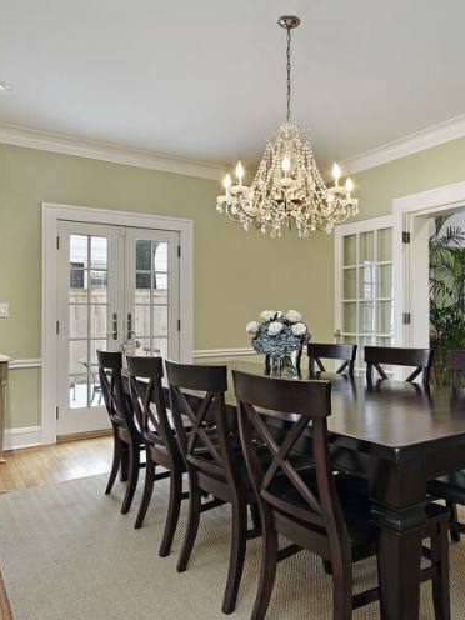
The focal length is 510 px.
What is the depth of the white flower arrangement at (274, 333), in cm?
276.6
